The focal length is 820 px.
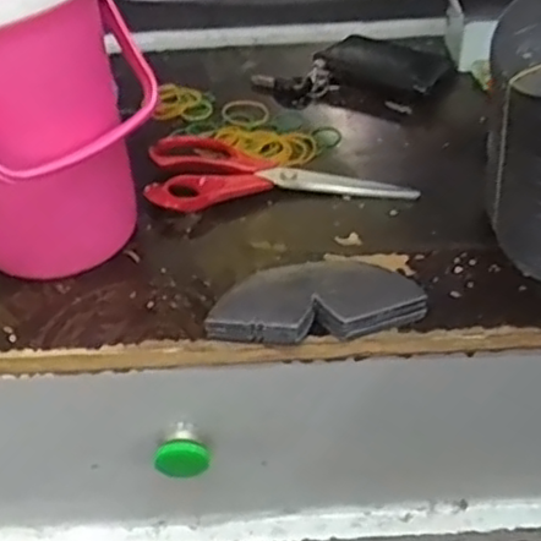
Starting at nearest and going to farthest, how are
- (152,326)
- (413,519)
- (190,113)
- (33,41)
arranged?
(33,41)
(152,326)
(413,519)
(190,113)

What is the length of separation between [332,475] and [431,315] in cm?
18.5

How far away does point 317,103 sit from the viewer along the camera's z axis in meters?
0.726

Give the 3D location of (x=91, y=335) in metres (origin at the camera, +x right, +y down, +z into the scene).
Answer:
(-0.115, 0.042, 0.525)

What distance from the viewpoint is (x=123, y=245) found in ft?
1.927

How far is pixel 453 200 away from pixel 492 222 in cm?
5.0

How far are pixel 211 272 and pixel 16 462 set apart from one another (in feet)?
0.767

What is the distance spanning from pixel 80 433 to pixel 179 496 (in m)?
0.094

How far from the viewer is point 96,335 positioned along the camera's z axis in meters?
0.527

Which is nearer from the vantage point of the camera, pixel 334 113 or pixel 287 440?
pixel 287 440

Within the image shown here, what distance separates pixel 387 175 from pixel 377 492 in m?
0.255

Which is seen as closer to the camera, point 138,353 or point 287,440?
point 138,353

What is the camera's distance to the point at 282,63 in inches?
31.01

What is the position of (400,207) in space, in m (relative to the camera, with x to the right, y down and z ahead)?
(0.098, -0.047, 0.610)

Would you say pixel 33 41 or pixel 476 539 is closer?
pixel 33 41

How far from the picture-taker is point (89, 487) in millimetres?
658

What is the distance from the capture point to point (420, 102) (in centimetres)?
70.8

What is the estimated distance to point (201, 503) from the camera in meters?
0.646

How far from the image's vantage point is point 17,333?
53.6cm

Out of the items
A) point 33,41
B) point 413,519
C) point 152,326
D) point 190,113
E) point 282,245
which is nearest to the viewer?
point 33,41

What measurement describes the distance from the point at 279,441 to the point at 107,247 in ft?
0.624

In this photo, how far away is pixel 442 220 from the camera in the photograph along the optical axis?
1.943 ft

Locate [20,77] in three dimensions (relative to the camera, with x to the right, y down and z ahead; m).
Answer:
(-0.147, -0.113, 0.482)
